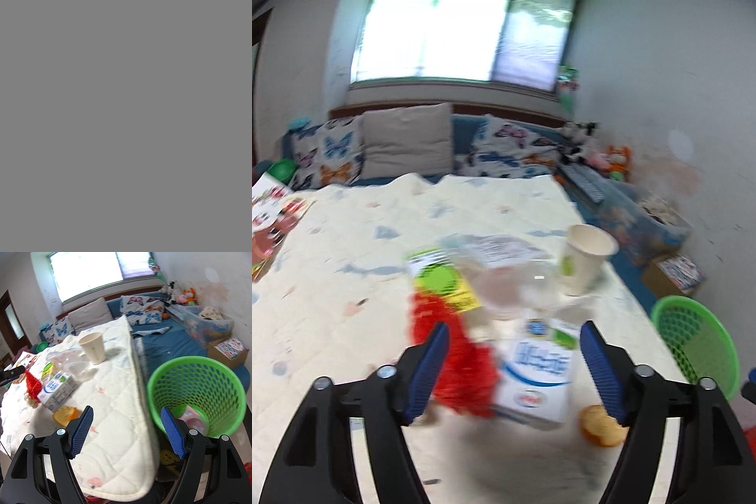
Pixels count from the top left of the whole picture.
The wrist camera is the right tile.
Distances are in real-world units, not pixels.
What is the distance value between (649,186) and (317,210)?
145.5cm

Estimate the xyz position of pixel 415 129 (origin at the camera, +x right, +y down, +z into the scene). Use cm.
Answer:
(-54.5, -75.2, 125.5)

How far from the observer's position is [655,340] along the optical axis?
10.88 inches

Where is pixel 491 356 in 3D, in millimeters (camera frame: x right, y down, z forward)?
(-10, 79, 169)

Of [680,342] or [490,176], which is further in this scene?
[490,176]

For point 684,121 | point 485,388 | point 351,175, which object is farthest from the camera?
point 351,175

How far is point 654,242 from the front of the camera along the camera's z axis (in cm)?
87.0

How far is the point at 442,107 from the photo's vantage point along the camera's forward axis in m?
1.271

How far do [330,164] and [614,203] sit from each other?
1643mm

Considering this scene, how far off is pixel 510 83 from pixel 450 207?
2.162m

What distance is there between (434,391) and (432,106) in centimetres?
154.8

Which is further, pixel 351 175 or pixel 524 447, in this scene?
pixel 351 175

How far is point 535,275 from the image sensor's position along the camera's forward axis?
0.872 ft

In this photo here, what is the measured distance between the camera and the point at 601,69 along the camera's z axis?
4.421 ft

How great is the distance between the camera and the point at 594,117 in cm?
152.8

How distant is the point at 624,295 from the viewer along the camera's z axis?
0.340 meters

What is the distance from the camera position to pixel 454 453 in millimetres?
146

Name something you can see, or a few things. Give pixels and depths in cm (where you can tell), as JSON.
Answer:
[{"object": "clear crumpled plastic wrapper", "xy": [509, 279]}, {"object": "red mesh wrapper", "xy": [456, 360]}, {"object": "green-and-yellow pack", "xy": [444, 279], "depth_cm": 24.7}, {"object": "quilted table cover", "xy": [339, 310], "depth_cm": 23.5}, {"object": "milk carton", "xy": [536, 380], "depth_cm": 17.7}]
